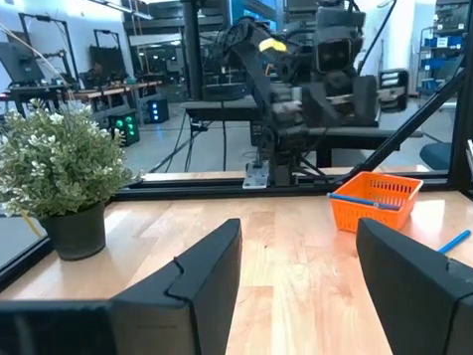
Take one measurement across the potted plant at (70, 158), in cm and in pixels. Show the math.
Actual size: about 14.1 cm
Opposite edges: (32, 215), (95, 122)
Size in pixels = sqrt((95 - 32)^2 + (215 - 122)^2) = 112 px
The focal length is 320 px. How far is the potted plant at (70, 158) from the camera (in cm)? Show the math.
Distance = focal length * actual size / size in pixels = 320 * 14.1 / 112 = 40.3 cm
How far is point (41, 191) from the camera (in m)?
0.382
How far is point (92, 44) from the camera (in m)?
4.205
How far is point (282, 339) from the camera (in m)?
0.319
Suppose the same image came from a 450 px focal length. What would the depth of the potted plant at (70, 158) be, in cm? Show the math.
Distance = focal length * actual size / size in pixels = 450 * 14.1 / 112 = 56.7 cm
